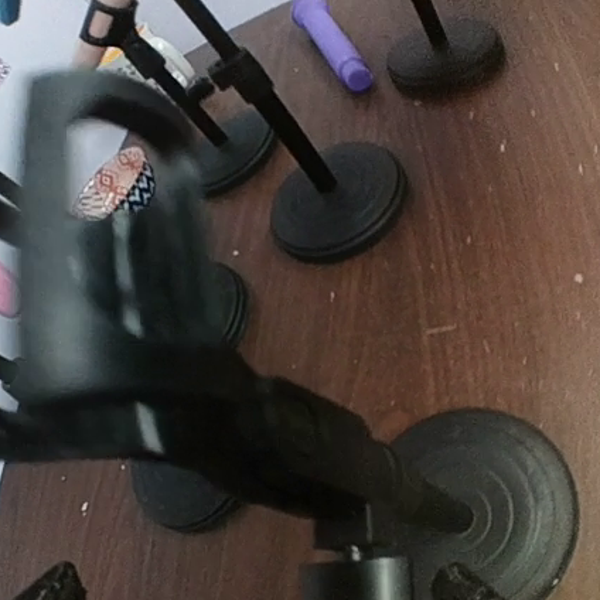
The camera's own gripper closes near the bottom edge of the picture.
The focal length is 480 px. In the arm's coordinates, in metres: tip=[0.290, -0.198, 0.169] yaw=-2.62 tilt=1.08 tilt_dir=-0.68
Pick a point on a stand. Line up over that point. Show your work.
Stand: pixel (442, 58)
Where the gripper would land: (292, 596)
Error right in the picture ≈ 0.100 m
Error up in the picture ≈ 0.387 m
Picture right, in the arm's axes = (cos(yaw), sin(yaw)) = (cos(-2.62), sin(-2.62)) = (-0.867, -0.498)
Picture up, in the arm's axes = (-sin(yaw), cos(yaw)) = (0.498, -0.867)
Move = error right · picture right + error up · picture up = 0.100 · (-0.867, -0.498) + 0.387 · (0.498, -0.867) = (0.106, -0.385) m
Target = tip + move = (0.290, -0.198) + (0.106, -0.385) = (0.396, -0.583) m
Length of the move = √(0.106² + (-0.385)²) = 0.399 m
Lined up to begin with (within 0.02 m)? 0.399 ≥ 0.02, so no
